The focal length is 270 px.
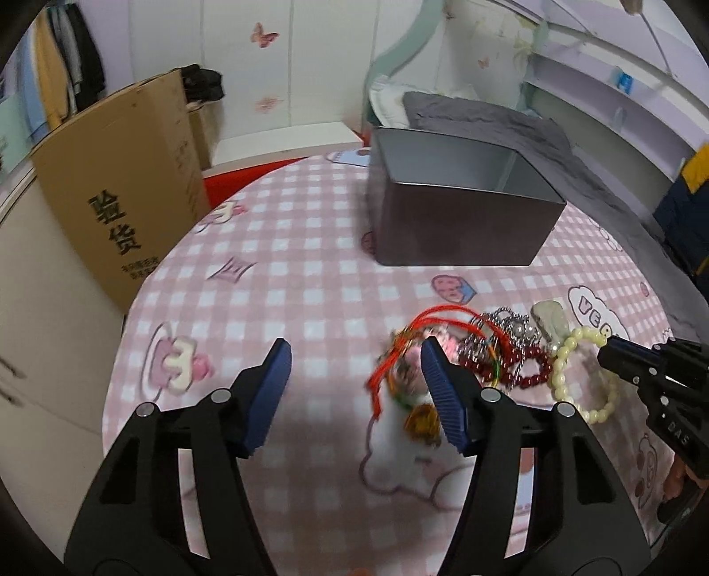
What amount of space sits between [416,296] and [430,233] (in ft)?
0.137

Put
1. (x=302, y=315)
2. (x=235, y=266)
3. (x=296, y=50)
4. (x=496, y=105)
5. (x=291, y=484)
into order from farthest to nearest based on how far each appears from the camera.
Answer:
(x=496, y=105)
(x=296, y=50)
(x=235, y=266)
(x=302, y=315)
(x=291, y=484)

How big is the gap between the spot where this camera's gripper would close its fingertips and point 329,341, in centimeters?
2.6

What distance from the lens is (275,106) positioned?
108.3cm

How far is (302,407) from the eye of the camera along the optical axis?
12.5 centimetres

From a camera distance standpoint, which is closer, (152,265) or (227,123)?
(152,265)

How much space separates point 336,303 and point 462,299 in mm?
84

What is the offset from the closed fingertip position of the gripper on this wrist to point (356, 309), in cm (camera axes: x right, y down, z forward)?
(0.0, -1.3, 3.6)

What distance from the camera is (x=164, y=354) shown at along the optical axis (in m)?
0.132

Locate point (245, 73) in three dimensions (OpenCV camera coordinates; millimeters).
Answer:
(-494, -887, 906)

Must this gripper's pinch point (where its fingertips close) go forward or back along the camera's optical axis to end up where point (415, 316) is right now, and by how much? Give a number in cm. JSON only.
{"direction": "forward", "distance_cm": 3.6}

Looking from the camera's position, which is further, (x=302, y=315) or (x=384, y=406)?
(x=302, y=315)

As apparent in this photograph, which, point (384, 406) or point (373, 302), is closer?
point (384, 406)

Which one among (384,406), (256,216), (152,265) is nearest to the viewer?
(384,406)

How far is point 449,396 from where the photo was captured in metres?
0.076

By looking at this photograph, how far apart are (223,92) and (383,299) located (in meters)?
1.171

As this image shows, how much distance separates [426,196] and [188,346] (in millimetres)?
167

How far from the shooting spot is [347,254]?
7.73 inches

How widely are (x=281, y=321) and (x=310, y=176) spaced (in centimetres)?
16.7

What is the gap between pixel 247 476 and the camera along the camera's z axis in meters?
0.097

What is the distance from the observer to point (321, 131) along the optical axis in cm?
113.8

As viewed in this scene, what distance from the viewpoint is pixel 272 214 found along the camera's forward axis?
221 mm

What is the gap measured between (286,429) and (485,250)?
0.174 meters

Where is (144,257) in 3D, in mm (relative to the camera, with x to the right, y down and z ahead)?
(-642, -47, 647)

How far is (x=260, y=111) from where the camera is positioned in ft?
3.536

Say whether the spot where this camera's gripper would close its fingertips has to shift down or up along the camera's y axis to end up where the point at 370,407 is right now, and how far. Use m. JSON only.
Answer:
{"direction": "down", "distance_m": 0.034}

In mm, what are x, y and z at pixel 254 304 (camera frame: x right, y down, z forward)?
(-64, 20, 163)
